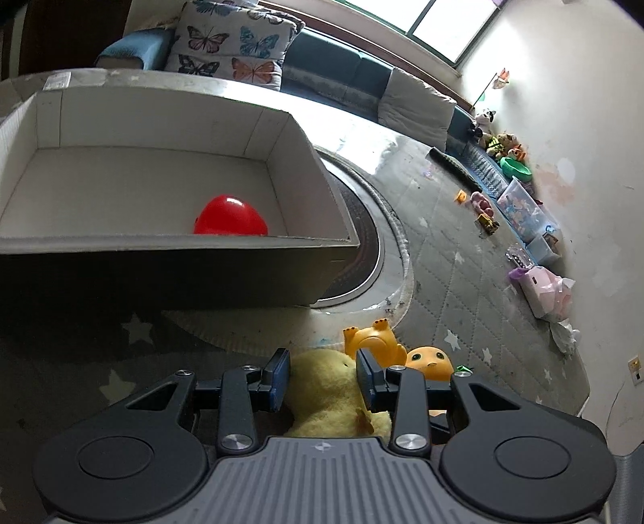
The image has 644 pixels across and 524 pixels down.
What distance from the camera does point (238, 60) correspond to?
111.4 centimetres

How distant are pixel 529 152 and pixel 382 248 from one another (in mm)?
2299

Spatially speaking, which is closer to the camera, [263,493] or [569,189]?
[263,493]

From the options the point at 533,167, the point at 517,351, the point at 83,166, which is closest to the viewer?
the point at 83,166

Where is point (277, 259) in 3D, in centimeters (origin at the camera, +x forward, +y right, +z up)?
(16.3, -2.6, 1.3)

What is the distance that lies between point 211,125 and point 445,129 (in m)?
2.100

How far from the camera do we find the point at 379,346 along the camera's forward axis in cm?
19.0

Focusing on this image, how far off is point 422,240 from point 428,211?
9.1cm

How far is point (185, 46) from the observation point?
3.195 feet

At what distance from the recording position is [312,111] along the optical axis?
48.4 centimetres

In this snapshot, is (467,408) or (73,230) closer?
(467,408)

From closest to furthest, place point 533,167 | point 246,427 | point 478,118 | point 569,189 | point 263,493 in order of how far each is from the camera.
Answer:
point 263,493
point 246,427
point 569,189
point 533,167
point 478,118

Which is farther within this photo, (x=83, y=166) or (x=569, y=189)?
(x=569, y=189)

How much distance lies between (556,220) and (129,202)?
2.320 m

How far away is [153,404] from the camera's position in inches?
3.03

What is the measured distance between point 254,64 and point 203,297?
4.868 ft

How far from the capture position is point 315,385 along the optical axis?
0.138 meters

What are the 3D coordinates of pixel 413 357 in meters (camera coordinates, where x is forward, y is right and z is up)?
(0.206, 0.065, -0.053)

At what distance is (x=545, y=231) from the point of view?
60.19 inches

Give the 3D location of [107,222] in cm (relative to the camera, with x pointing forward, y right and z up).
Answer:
(18.2, -16.7, 4.7)

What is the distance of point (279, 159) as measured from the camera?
11.26 inches

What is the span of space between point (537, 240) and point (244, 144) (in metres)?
1.946

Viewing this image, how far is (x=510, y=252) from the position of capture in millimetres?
500
